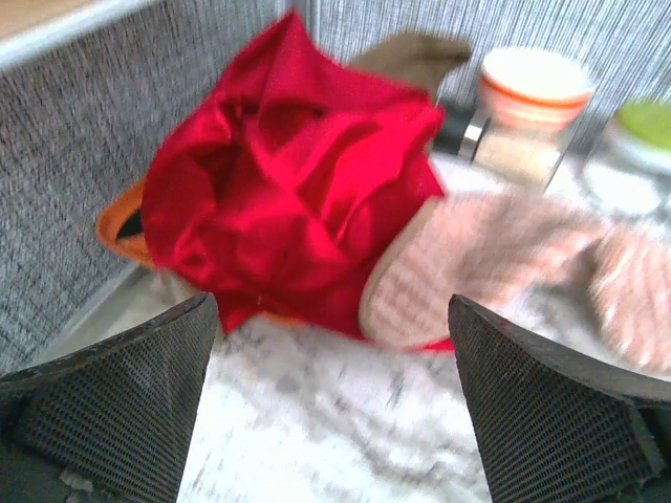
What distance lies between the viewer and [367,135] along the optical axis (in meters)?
0.345

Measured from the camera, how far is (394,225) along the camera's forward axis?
12.63 inches

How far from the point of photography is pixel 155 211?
301mm

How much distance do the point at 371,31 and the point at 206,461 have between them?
0.505m

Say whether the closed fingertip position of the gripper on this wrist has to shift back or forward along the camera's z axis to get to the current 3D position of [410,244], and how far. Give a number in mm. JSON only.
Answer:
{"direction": "forward", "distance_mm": 108}

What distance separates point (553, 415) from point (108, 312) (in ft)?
0.986

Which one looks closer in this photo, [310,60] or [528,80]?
[310,60]

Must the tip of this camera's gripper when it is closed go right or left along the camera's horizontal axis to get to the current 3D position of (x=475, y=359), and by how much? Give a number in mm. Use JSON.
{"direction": "right", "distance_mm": 48}

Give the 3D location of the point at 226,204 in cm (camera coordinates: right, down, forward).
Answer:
(-7.4, -3.3, 28.0)

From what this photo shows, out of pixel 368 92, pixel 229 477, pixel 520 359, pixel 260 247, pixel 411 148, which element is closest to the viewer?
pixel 520 359

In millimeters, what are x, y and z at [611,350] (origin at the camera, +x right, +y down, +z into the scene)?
(196, 69, 288)

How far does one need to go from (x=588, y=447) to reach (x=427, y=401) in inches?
8.34

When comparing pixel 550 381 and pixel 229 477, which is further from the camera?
pixel 229 477

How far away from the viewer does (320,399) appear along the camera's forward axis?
0.875 feet

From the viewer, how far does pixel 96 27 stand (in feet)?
0.968

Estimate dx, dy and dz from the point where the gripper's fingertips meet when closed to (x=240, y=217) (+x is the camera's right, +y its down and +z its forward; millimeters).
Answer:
(-56, -41, 121)

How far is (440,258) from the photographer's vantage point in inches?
10.64

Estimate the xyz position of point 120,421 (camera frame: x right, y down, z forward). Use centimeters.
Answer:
(-4.4, 3.4, 8.3)

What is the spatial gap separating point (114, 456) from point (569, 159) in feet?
1.636

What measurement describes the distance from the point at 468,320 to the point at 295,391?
0.171m

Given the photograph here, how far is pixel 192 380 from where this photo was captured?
124mm

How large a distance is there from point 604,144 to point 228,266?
1.194 ft

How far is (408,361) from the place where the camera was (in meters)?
0.287

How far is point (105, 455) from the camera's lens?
0.078 m

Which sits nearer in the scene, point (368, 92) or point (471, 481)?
point (471, 481)

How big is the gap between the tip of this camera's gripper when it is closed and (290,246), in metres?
0.133

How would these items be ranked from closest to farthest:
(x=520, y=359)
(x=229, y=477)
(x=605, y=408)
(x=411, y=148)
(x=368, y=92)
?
(x=605, y=408), (x=520, y=359), (x=229, y=477), (x=411, y=148), (x=368, y=92)
